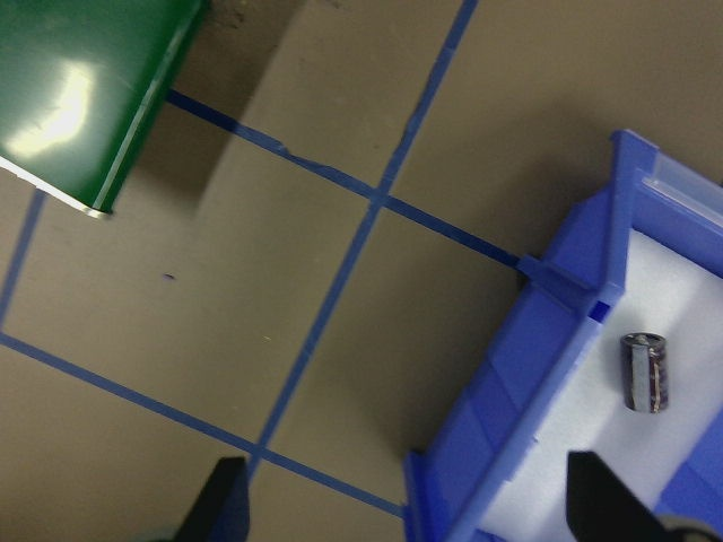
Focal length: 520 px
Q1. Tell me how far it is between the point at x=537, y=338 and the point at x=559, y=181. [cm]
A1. About 13.2 cm.

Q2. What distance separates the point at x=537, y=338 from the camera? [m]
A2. About 0.340 m.

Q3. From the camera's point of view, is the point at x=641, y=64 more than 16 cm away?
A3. Yes.

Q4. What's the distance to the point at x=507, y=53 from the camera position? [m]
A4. About 0.381 m.

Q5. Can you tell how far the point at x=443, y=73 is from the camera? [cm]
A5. About 38.5 cm.

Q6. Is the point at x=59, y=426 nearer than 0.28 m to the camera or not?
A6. No.

